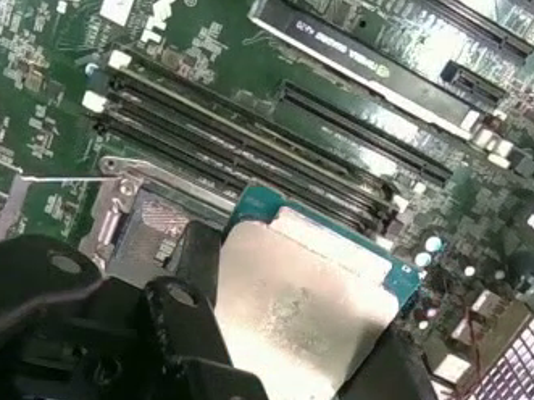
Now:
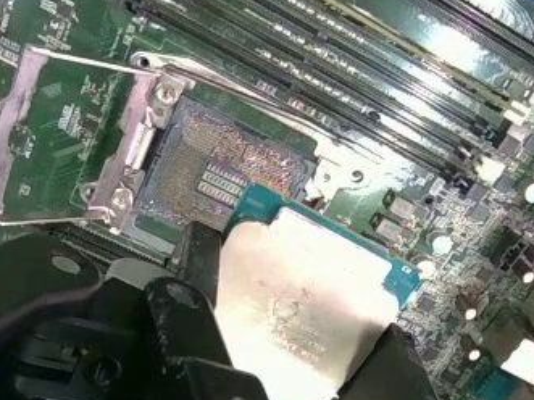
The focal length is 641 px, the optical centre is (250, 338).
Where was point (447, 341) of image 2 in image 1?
hidden
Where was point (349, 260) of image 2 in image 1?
moved
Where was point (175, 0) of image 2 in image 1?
[133, 119]
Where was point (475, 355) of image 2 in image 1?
hidden
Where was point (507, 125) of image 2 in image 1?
[394, 211]
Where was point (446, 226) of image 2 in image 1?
hidden
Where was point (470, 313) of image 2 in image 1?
hidden
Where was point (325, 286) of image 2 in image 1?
moved
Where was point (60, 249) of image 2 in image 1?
on the gripper
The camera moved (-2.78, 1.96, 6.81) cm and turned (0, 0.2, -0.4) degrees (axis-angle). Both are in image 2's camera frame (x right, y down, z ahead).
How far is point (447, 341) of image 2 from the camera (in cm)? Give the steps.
Same point in image 1: hidden, so can't triangulate
Estimated depth ≈ 30.1 cm
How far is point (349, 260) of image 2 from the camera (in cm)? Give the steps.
Same point in image 1: it moved, so can't triangulate
Estimated depth ≈ 14.0 cm
